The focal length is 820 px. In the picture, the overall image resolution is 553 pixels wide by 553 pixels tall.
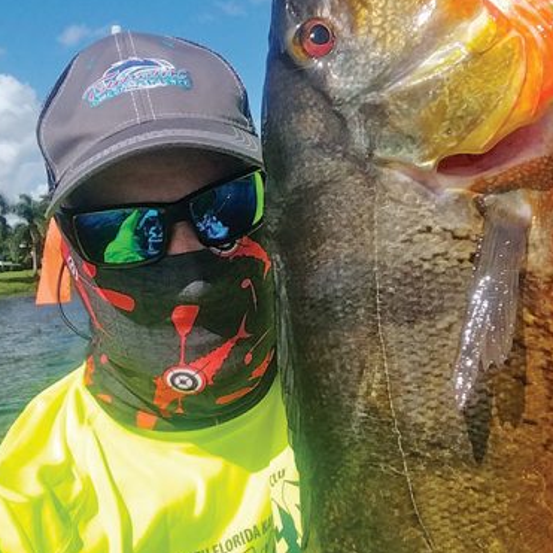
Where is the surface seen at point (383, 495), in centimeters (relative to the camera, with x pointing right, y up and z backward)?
(25, -50, -189)

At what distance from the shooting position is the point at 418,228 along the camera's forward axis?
1825 mm

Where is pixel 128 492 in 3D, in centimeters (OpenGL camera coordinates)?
(-49, -71, -273)

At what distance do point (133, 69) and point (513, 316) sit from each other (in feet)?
5.64

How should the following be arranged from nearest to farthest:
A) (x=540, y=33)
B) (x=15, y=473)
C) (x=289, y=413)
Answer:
(x=540, y=33), (x=289, y=413), (x=15, y=473)

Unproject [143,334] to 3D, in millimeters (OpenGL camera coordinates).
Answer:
(-454, -199, -2819)

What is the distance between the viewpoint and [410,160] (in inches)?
72.2

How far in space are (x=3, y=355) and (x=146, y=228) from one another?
1070 inches

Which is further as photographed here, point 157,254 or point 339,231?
point 157,254

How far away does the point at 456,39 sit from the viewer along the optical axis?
177 cm

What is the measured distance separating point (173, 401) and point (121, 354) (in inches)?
9.6

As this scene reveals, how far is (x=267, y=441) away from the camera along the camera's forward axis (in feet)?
9.74

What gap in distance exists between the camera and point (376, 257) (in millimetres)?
1861

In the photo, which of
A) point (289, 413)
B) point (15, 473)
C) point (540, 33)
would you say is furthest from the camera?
point (15, 473)

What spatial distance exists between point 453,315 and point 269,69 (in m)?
0.77

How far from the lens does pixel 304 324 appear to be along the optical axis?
1.95m

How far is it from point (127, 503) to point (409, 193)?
1495 millimetres

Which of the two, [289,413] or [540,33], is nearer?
[540,33]

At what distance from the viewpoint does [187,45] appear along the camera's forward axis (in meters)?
3.11

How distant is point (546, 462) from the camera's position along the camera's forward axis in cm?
180

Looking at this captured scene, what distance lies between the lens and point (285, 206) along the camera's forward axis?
1.98 m

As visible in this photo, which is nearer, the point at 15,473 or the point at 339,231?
the point at 339,231

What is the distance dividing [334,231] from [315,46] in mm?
446
